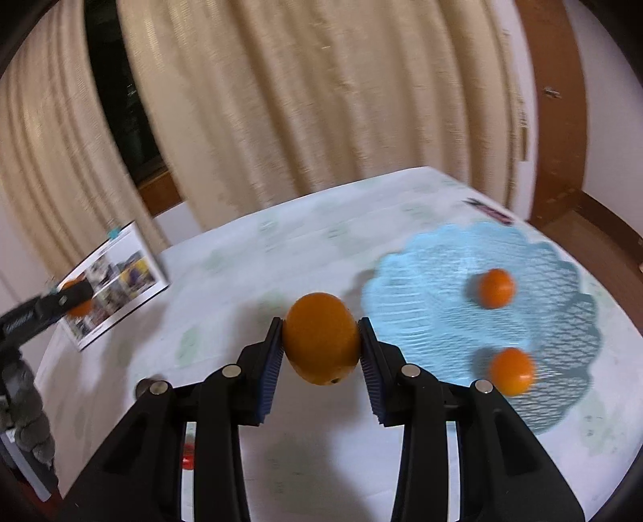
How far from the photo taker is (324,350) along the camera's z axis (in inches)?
3.88

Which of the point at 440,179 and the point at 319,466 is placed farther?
the point at 440,179

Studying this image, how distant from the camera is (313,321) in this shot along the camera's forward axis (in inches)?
4.14

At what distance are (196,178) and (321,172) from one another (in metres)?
0.35

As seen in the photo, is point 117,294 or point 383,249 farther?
point 117,294

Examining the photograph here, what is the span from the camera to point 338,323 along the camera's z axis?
10.5 cm

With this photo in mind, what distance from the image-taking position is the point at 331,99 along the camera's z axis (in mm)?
558

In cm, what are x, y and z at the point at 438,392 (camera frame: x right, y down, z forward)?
(3.6, 3.9, 6.1)

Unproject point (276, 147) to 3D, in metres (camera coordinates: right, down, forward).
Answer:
(-0.125, -0.336, 0.659)

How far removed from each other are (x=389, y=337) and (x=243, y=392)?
0.470 ft

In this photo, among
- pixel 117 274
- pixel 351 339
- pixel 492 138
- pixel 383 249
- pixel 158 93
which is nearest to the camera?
pixel 351 339

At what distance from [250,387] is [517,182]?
1076 millimetres

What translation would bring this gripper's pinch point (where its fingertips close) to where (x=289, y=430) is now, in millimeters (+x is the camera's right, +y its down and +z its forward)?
(-25, 103, 43)

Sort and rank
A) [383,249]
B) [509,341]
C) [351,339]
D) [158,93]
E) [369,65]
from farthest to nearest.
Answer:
[369,65]
[158,93]
[383,249]
[509,341]
[351,339]

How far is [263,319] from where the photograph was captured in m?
0.28

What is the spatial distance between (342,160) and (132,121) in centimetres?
78.5

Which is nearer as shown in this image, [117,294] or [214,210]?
[117,294]

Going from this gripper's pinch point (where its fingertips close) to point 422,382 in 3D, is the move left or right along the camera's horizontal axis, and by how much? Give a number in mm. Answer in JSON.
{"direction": "right", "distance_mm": 32}

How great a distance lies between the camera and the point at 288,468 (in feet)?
0.47

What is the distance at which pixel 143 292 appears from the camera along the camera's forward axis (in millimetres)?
381

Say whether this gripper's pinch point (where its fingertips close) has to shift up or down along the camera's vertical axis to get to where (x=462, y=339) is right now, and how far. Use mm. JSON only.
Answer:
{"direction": "down", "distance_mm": 32}

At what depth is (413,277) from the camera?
0.23 meters

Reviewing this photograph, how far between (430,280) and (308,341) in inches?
6.97

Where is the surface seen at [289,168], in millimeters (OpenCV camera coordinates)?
(-87, -286, 701)

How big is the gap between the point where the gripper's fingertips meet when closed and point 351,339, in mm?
29

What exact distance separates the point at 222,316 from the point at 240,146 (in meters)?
0.42

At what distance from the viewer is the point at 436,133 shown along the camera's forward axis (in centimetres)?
64.6
